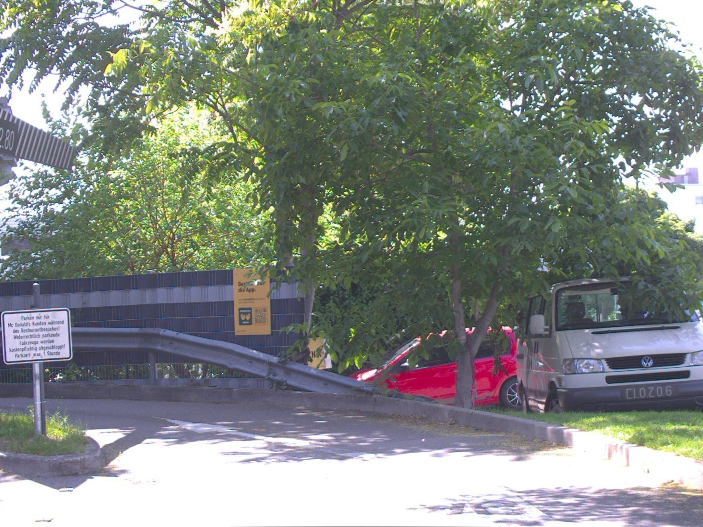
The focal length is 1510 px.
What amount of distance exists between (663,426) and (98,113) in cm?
1531

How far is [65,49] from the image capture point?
64.2 feet

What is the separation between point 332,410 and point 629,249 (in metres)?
3.87

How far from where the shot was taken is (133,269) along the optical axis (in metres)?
24.7

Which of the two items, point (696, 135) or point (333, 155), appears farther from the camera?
point (696, 135)

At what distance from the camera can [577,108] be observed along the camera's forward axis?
1883 centimetres

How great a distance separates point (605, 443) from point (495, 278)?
158 inches

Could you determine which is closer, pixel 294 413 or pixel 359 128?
pixel 359 128

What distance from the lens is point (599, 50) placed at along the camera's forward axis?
1666 cm

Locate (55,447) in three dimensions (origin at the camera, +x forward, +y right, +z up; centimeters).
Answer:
(1274, -250, -155)

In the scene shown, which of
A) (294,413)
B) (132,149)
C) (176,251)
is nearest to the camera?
(294,413)

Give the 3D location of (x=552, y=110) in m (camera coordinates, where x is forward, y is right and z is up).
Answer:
(17.55, 2.34, 1.77)

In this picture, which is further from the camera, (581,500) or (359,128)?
(359,128)

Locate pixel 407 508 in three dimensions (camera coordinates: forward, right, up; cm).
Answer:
(1013, 38, -164)

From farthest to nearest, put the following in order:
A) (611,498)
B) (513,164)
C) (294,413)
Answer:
(294,413) → (513,164) → (611,498)

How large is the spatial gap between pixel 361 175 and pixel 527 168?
7.33ft

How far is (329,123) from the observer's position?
1581cm

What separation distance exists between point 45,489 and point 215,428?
401cm

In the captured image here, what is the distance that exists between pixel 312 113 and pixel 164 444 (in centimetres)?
393

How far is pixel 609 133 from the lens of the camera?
50.8ft

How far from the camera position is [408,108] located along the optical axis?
1565 centimetres

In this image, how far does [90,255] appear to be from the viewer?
27456 millimetres

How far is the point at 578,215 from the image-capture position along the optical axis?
1749 cm
